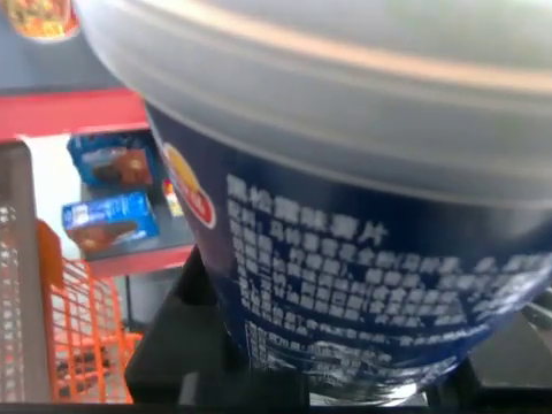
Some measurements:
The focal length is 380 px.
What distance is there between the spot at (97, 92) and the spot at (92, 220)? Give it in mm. Around 318 mm, point to point.
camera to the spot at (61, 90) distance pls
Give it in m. Roughly 0.365 m from the viewpoint.
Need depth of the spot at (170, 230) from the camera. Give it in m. Close to 0.747 m.
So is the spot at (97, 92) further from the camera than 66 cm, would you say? No.
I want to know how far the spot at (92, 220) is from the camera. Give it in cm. Depth: 63.6 cm.
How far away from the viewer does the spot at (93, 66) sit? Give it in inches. The depth is 15.0 in.
